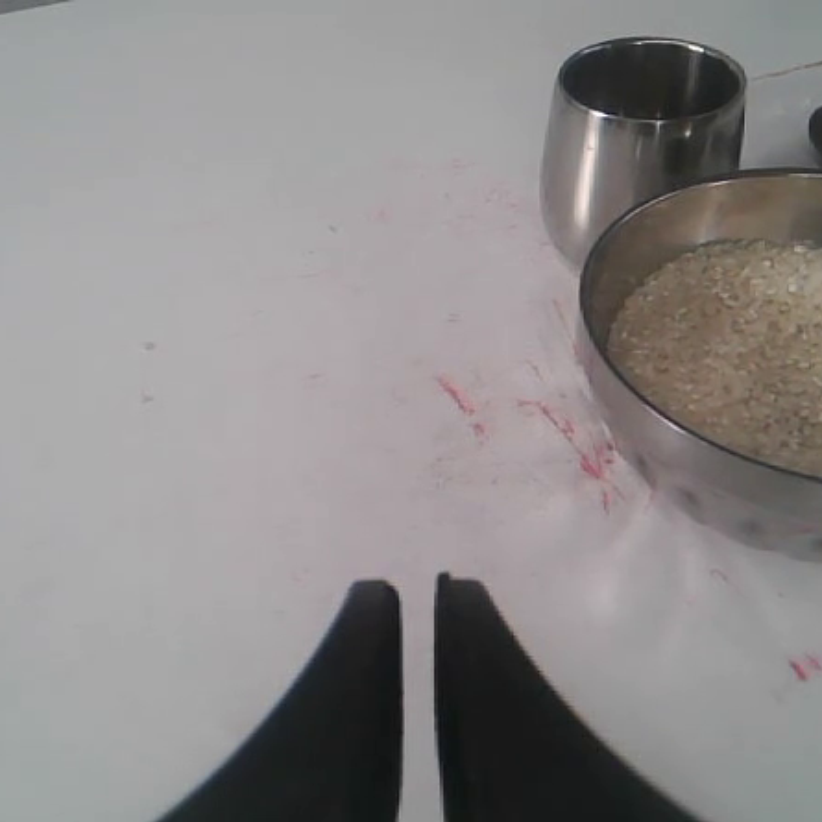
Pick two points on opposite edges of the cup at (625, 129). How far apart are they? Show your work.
Real size: about 11.4 cm
Edges: (542, 181), (733, 62)
Size in the image = sqrt((733 - 542)^2 + (181 - 62)^2) = 225 px
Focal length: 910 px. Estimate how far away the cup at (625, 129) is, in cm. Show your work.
Depth = focal length * real size / size in the image = 910 * 11.4 / 225 = 46.1 cm
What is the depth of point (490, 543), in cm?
37.4
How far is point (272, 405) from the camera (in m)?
0.434
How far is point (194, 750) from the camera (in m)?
0.316
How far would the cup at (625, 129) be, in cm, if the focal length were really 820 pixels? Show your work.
Depth = focal length * real size / size in the image = 820 * 11.4 / 225 = 41.5 cm
